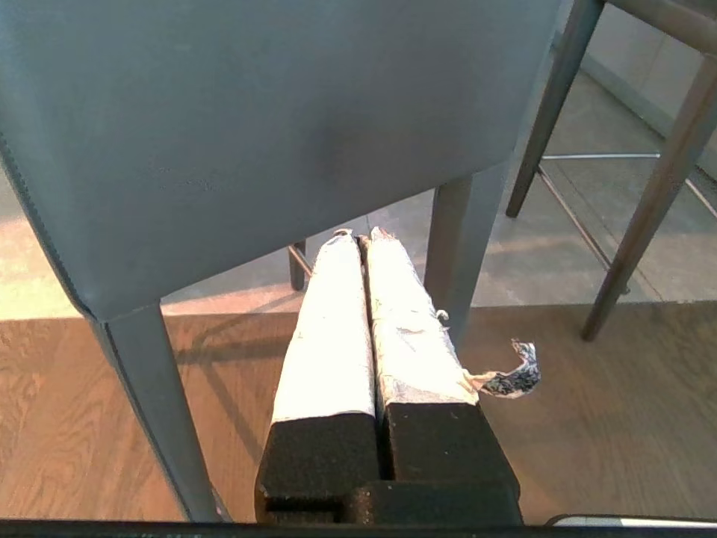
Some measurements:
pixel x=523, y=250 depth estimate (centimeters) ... 119.3
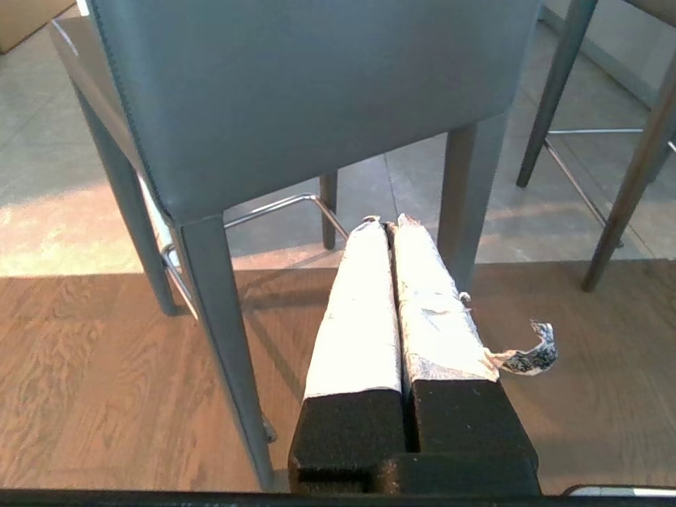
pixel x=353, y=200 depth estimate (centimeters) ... 124.9
